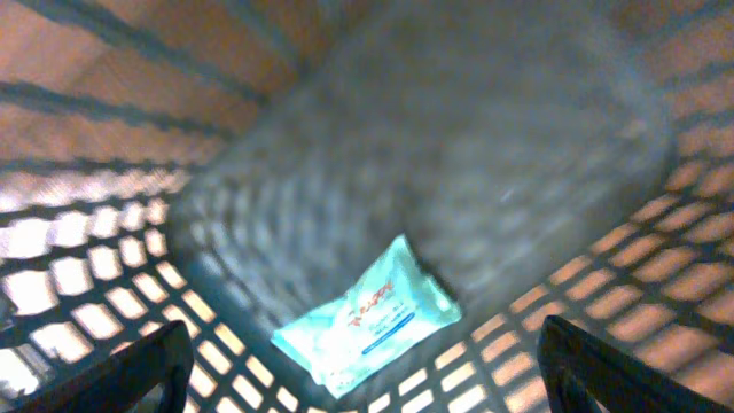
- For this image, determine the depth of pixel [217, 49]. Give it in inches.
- 6.9 in
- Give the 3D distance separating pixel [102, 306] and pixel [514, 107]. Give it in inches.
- 12.0 in
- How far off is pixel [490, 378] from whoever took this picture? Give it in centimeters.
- 23.7 cm
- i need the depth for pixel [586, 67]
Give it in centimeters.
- 26.6 cm
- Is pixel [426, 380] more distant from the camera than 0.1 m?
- yes
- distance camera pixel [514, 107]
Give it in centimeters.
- 27.3 cm
